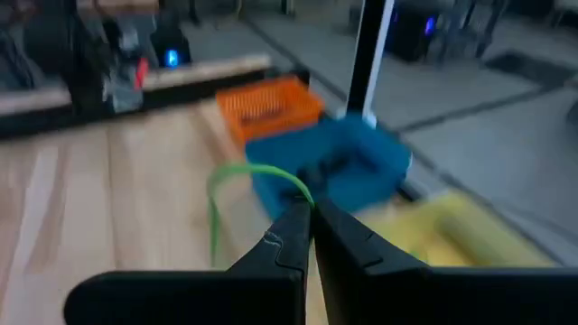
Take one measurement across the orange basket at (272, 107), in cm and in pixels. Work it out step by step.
Physical span ≈ 15.3 cm
Edges: (226, 120), (312, 93)
Apparent span = √((312 − 226)² + (120 − 93)²) = 90 px
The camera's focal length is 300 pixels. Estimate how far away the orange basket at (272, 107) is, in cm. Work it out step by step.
Depth = focal length × physical span / apparent span = 300 × 15.3 / 90 = 51.0 cm
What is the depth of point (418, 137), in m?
1.98
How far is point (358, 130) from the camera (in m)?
0.43
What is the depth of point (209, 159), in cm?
44.5
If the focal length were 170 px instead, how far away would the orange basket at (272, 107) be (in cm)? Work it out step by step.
Depth = focal length × physical span / apparent span = 170 × 15.3 / 90 = 28.9 cm
